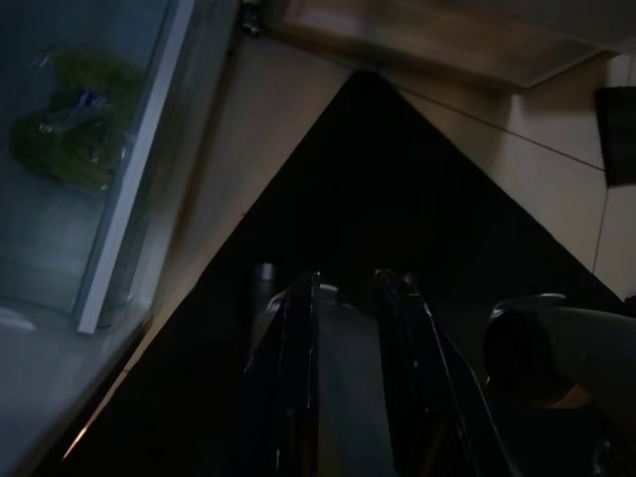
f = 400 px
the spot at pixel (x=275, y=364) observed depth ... 7.4 centimeters
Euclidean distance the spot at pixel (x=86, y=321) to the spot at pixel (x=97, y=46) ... 37.2 centimeters
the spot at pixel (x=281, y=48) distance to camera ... 64.9 centimeters
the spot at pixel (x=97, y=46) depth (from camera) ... 47.9 centimeters
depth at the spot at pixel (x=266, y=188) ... 63.6 centimeters
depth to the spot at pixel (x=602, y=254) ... 85.2 centimeters
